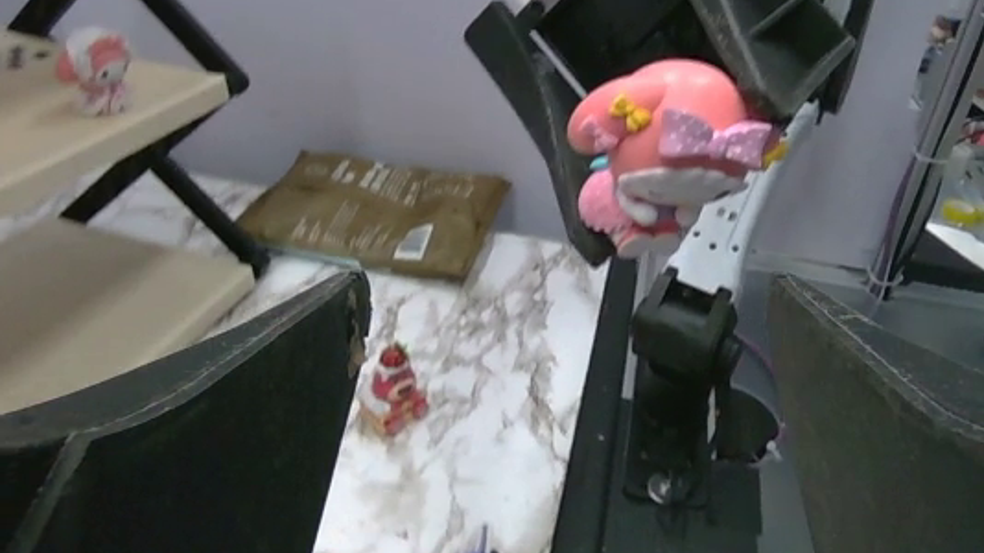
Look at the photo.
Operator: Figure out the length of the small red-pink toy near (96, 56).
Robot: 6.4 cm
